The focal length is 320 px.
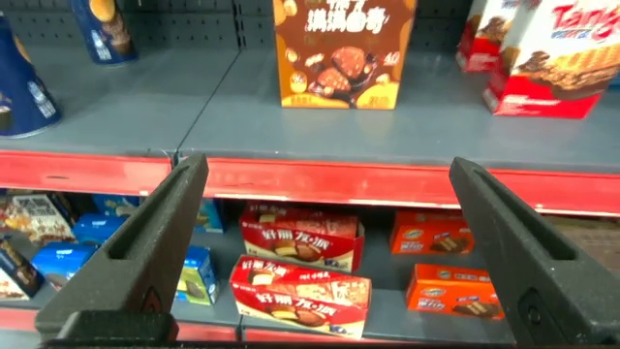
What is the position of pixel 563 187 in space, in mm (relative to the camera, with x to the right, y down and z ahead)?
(240, 13, 296)

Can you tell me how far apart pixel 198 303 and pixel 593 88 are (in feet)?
2.33

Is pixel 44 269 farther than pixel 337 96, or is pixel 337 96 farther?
pixel 44 269

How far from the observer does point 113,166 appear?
1.082ft

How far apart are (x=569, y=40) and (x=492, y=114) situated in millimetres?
96

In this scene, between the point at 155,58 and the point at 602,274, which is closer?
the point at 602,274

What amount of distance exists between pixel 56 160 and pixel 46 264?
36.7 cm

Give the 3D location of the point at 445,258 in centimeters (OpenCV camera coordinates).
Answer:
(30.8, 19.2, 71.7)

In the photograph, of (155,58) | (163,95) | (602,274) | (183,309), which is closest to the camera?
(602,274)

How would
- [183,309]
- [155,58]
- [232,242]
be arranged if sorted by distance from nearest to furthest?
[155,58] < [183,309] < [232,242]

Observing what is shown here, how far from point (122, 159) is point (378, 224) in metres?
0.61

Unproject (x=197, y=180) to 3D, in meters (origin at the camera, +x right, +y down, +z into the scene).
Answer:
(-0.041, 0.003, 0.114)

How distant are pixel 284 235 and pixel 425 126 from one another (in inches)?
15.89

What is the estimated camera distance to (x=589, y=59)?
318mm

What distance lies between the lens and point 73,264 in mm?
566

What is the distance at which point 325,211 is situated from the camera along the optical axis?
0.67 metres

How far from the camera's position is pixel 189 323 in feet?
2.03

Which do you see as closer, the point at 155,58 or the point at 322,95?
the point at 322,95

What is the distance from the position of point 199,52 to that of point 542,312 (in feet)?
1.90

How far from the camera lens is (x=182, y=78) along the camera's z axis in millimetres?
463

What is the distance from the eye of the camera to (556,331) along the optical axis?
7.1 centimetres

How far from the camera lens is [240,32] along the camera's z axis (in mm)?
545

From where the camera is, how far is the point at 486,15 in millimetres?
412
